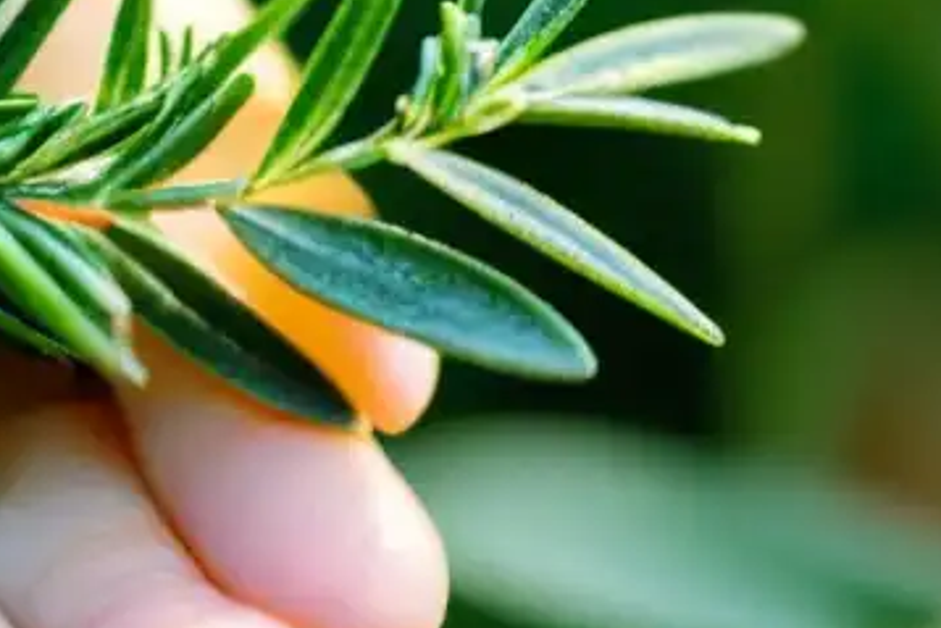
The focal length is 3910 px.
**Tell me the distance from the camera to the silvery green leaf @ [679, 553]. Give it in centimeters. A rough figure will do.**
47

**If I'm looking through this camera, how far away is the rosemary sprig in centimeters? A rough figure will do.**
34

**Work out how long the narrow needle-like leaf @ [413, 290] is. Give it in centimeters. A rough figure will do.**
3

**What depth does the camera see the narrow needle-like leaf @ [413, 290] at in centimeters? A rough figure will do.**
34

**1.9 cm wide hole, the narrow needle-like leaf @ [413, 290] pass or not**
Yes.

